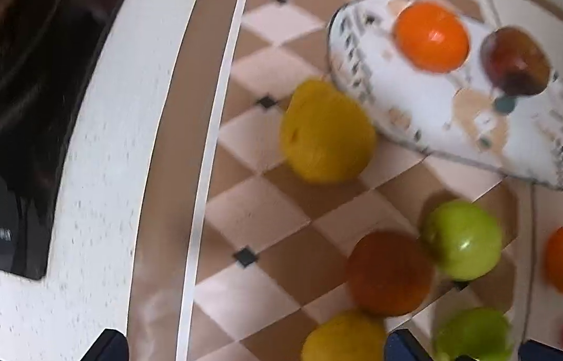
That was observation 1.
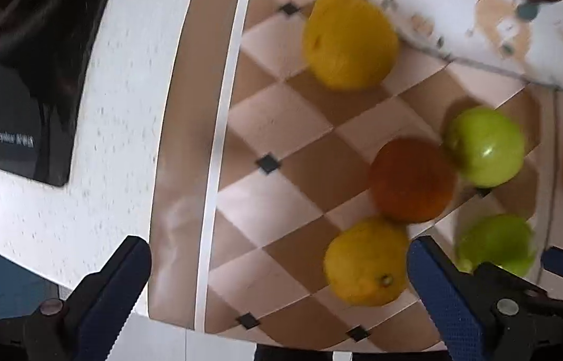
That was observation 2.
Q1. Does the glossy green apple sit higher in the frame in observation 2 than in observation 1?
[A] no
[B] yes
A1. B

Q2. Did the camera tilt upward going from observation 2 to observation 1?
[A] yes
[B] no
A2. A

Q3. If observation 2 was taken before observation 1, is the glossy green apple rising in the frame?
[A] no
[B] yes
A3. A

